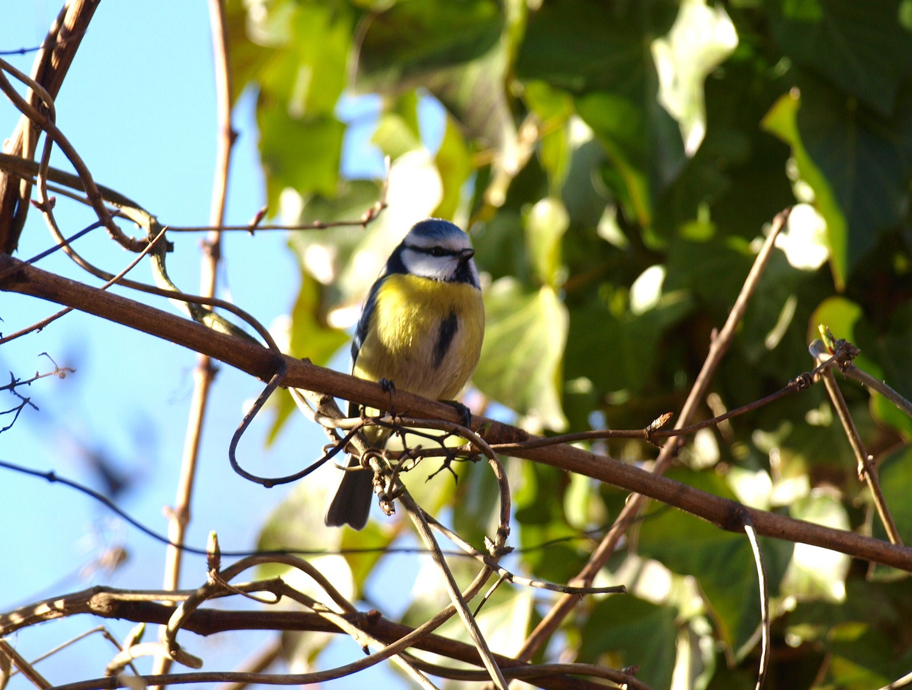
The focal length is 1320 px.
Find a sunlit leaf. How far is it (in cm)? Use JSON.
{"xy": [814, 179], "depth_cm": 49.0}
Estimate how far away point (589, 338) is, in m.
0.530
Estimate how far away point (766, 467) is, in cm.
51.2
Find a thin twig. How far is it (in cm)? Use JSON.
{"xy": [666, 450], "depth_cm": 42.8}
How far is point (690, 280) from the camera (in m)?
0.510
